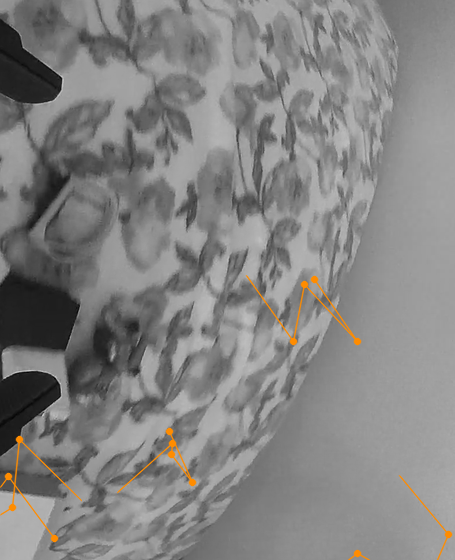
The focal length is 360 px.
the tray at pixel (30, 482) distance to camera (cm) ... 21.9
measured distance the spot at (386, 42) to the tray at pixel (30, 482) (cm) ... 82.5
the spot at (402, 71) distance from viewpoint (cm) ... 57.5
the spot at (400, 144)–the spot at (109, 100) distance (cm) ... 52.1
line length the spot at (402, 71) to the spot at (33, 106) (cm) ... 70.4
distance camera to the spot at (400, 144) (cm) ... 54.0
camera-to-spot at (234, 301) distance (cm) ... 33.9
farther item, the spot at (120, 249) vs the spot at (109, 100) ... spot at (120, 249)
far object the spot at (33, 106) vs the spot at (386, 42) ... spot at (386, 42)
